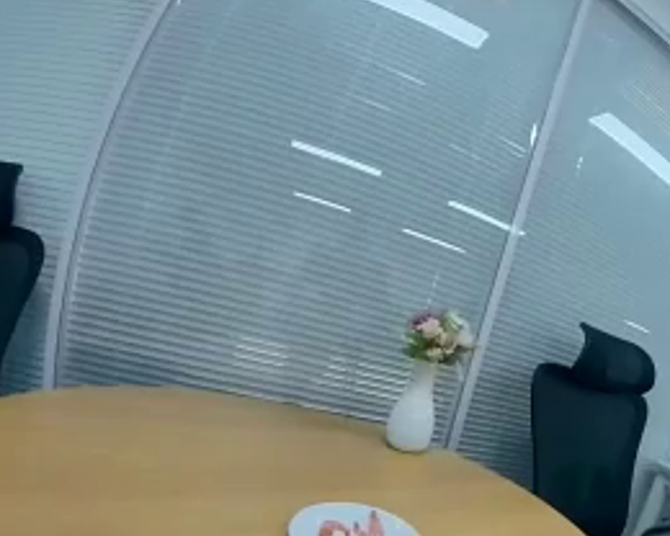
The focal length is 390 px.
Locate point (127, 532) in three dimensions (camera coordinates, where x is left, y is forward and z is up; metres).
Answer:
(0.215, 0.317, -0.225)

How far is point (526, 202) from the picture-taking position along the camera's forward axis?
1017 mm

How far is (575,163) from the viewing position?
1042mm

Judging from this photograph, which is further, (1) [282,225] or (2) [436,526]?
(1) [282,225]

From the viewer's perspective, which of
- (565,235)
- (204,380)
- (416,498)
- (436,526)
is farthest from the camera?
(565,235)

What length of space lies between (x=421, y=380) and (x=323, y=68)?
2.633 ft

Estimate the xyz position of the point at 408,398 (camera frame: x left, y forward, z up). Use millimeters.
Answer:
(-140, 752, -260)

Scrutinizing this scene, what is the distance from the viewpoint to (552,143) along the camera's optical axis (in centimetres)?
103.9

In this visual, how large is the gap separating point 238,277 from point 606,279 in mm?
1048

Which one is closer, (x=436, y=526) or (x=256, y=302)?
(x=436, y=526)

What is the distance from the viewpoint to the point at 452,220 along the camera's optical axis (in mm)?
1013

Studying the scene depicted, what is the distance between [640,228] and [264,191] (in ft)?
3.719

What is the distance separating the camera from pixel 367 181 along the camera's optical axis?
3.301 ft

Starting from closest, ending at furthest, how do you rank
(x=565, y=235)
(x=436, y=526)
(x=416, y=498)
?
(x=436, y=526)
(x=416, y=498)
(x=565, y=235)

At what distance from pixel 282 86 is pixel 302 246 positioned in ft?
1.309

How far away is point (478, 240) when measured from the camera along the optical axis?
1.012 metres

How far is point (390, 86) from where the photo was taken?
3.377ft

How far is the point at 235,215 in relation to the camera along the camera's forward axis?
982mm

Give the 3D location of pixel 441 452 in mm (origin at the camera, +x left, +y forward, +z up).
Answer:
(-218, 761, -398)

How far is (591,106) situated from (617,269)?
52.8 centimetres

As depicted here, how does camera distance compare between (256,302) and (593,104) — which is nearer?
(256,302)

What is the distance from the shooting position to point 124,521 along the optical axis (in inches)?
13.09

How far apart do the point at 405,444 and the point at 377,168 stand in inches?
26.23
